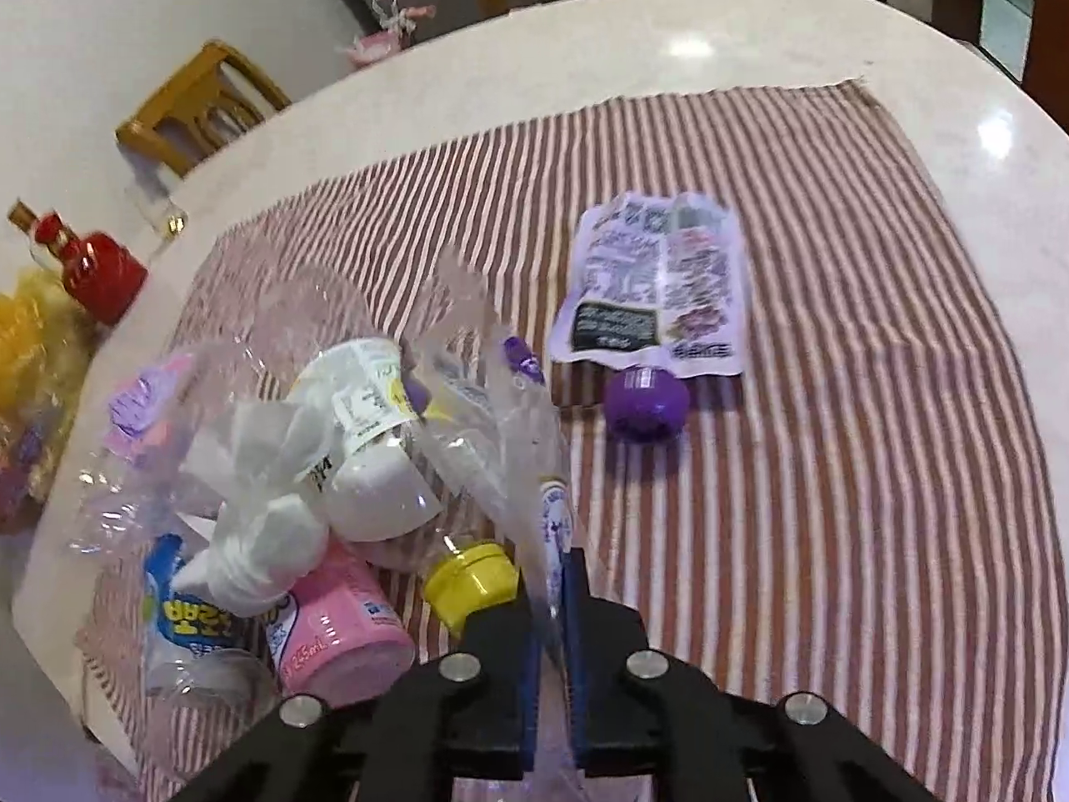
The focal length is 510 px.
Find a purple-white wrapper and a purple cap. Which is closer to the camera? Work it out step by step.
Purple-white wrapper: at (655, 281), depth ≈ 20.5 cm
Purple cap: at (646, 402), depth ≈ 18.0 cm
Compare the depths: 18.0 < 20.5
Closer to the camera: purple cap
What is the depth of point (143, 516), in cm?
17.2
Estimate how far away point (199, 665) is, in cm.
16.4
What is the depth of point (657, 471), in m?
0.189
